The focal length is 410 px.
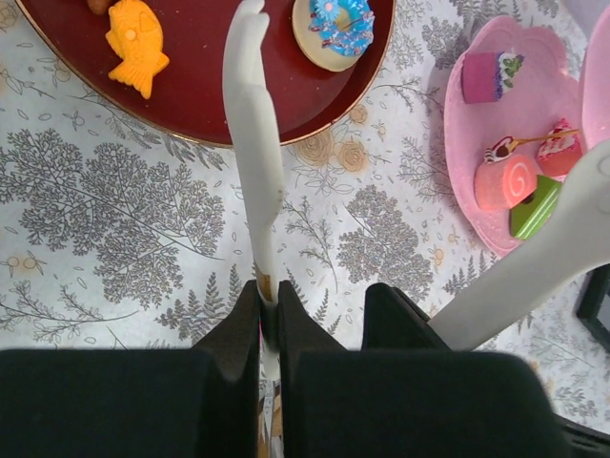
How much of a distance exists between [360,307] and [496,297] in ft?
0.676

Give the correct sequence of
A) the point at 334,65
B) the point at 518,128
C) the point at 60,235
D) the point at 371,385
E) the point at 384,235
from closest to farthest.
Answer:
the point at 371,385, the point at 60,235, the point at 334,65, the point at 384,235, the point at 518,128

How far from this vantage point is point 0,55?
238 mm

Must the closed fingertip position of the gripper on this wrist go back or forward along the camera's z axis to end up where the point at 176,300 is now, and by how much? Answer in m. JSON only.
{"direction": "forward", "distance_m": 0.144}

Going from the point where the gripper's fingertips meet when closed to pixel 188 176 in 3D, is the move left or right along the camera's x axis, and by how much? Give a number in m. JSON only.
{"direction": "left", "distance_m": 0.074}

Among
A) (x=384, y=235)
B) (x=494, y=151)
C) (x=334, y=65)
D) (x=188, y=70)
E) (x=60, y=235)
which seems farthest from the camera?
(x=494, y=151)

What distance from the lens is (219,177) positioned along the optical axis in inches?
12.17

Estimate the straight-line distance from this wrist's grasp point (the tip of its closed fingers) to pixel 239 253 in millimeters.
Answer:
173

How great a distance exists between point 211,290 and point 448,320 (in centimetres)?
17.9

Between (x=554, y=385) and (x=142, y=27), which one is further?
(x=554, y=385)

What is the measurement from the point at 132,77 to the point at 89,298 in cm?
14.9

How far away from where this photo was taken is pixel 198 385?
35mm

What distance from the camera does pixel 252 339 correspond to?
0.298ft

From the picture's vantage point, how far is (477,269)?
1.498ft

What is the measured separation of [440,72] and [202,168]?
0.273 m

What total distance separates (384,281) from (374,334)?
0.179 meters

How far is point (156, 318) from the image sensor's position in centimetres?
28.5

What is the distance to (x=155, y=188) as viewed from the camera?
28.5cm

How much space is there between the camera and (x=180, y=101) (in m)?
0.290

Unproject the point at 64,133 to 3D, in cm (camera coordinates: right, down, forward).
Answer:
(-15.7, -6.2, 25.6)

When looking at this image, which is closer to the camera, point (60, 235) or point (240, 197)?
point (60, 235)

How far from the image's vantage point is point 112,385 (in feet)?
0.104

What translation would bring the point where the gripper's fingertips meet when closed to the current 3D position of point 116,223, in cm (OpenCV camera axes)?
(-11.7, -2.4, 12.3)

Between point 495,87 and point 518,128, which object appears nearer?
point 495,87

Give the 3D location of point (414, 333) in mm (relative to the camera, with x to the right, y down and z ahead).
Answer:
(51, 49, 196)

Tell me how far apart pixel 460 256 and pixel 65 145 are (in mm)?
379

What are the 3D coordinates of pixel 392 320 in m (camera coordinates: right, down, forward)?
(0.043, 0.046, 0.207)
